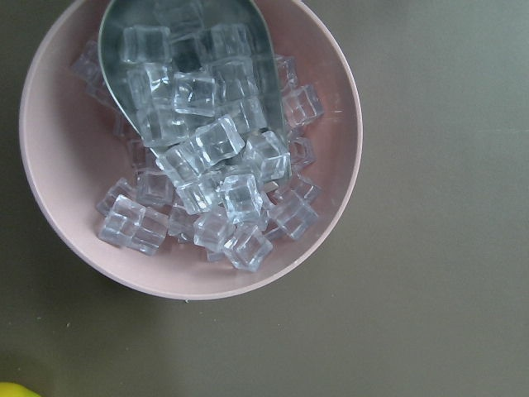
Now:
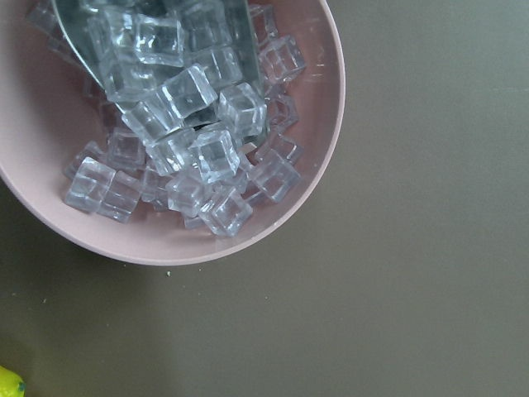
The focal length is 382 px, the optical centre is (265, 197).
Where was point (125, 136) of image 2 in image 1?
[154, 175]
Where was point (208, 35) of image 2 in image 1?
[237, 87]
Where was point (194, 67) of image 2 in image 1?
[226, 119]
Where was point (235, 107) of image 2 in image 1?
[262, 154]
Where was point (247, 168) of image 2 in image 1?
[268, 206]
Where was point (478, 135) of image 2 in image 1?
[483, 172]
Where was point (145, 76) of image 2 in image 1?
[178, 122]
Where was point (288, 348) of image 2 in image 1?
[299, 374]
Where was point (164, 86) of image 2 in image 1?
[197, 136]
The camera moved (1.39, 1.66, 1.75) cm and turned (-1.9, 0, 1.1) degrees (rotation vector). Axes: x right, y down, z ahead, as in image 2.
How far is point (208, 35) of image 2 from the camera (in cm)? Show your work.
In image 1: (237, 87)
Lens distortion: small
Without the rotation = (237, 87) rotated by (1.9, 0, -1.1) degrees = (234, 74)
Disparity in y = 74 − 35 = 39 px
Pixels from centre = 74 − 197 = -123 px
Depth = (focal length × move down − pixels from centre × move ahead) / disparity = (382 × 1.66 − (-123) × 1.75) / 39 = (634.12 − (-215.25)) / 39 = 849.37 / 39 = 21.8 cm
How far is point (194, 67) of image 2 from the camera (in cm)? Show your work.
In image 1: (226, 119)
Lens distortion: small
Without the rotation = (226, 119) rotated by (1.9, 0, -1.1) degrees = (224, 106)
Disparity in y = 106 − 67 = 39 px
Pixels from centre = 106 − 197 = -91 px
Depth = (focal length × move down − pixels from centre × move ahead) / disparity = (382 × 1.66 − (-91) × 1.75) / 39 = (634.12 − (-159.25)) / 39 = 793.37 / 39 = 20.3 cm
